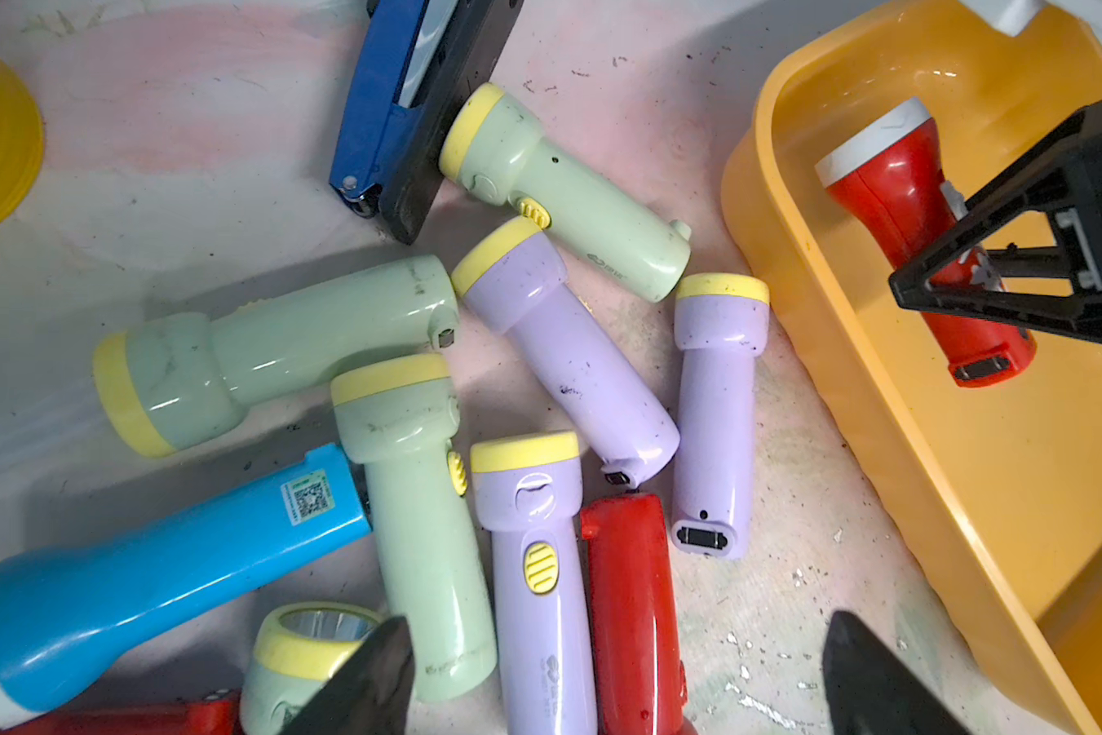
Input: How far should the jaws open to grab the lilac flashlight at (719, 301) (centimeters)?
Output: approximately 3.4 cm
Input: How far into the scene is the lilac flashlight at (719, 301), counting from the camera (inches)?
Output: approximately 10.0 in
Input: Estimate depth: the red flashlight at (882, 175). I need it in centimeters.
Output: approximately 22.9 cm
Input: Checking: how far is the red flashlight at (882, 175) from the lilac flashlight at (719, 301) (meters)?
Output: approximately 0.084 m
